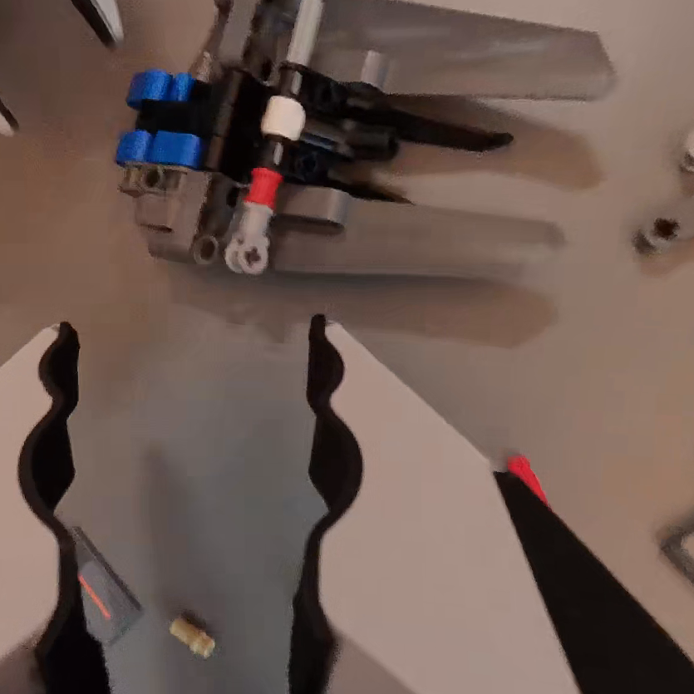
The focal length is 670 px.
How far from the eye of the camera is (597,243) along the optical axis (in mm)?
167

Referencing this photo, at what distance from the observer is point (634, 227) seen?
16.5 centimetres

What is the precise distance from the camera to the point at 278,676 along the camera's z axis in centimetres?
17.1

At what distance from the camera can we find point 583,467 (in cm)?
16.3

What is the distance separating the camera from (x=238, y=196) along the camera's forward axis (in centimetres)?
16.7
